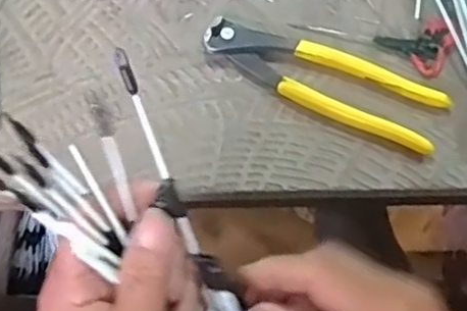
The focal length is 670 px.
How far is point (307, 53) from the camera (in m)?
0.433
